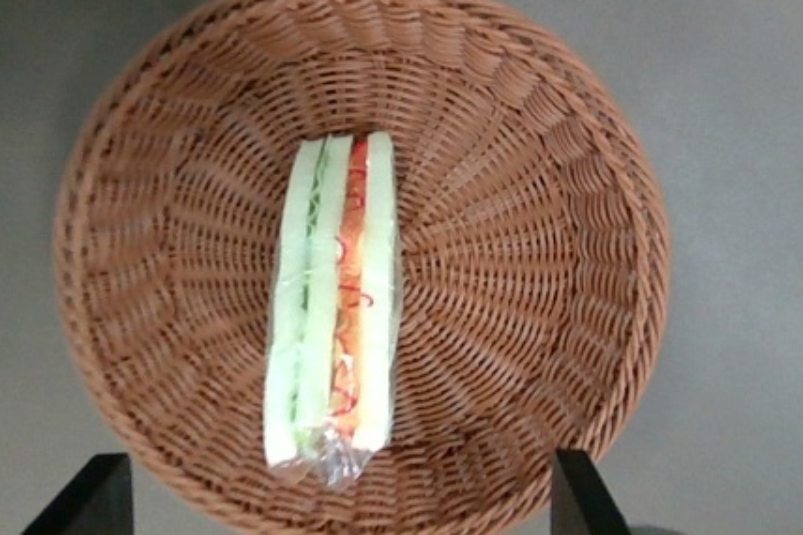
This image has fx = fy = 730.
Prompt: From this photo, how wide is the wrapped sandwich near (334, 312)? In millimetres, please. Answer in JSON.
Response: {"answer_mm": 53}

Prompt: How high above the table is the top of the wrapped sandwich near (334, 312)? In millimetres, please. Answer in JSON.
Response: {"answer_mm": 132}

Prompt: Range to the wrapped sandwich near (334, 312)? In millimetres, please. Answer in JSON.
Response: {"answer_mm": 302}

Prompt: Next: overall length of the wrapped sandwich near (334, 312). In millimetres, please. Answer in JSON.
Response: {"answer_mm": 154}

